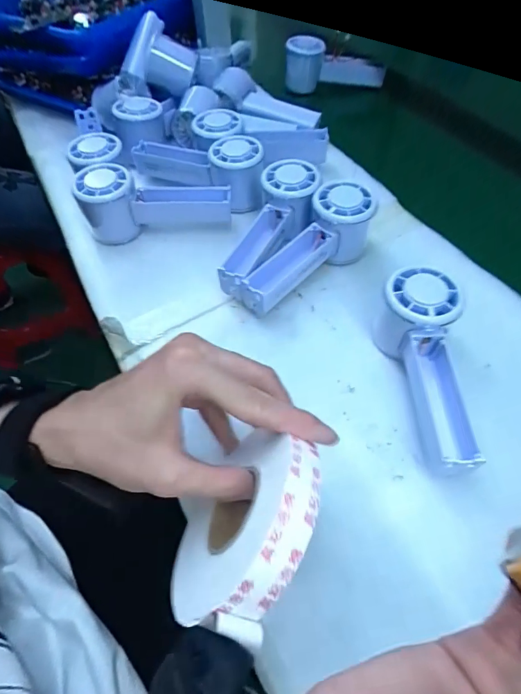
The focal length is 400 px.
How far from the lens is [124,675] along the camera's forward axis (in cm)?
32.9

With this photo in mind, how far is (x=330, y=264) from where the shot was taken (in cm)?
38.9

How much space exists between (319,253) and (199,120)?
0.23 meters

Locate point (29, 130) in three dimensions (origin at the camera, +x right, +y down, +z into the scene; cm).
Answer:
(-31.3, -29.3, 53.9)

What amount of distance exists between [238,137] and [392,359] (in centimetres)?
28.1

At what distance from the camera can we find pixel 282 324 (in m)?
0.35

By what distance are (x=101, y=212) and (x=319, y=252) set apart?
226 mm

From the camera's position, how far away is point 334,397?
1.023 ft

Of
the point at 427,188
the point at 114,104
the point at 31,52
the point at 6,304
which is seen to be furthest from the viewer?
the point at 6,304

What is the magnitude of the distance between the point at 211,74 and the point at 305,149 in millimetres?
154

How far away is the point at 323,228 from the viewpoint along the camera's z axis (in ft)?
1.19

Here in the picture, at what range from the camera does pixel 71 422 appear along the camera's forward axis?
209 millimetres

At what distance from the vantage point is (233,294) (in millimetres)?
355

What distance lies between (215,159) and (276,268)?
0.14 m

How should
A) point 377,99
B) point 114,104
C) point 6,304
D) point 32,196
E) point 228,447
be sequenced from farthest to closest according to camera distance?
point 6,304 → point 32,196 → point 377,99 → point 114,104 → point 228,447

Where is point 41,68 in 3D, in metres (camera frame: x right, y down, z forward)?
(-0.312, -0.396, 0.566)

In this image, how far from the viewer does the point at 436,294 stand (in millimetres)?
293

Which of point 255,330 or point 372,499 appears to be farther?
point 255,330

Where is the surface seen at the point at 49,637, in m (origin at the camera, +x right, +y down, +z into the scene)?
(-0.186, 0.256, 0.351)

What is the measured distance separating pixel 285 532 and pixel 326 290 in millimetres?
255

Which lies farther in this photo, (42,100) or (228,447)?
(42,100)

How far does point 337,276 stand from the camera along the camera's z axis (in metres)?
0.39

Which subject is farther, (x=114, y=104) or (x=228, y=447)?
(x=114, y=104)
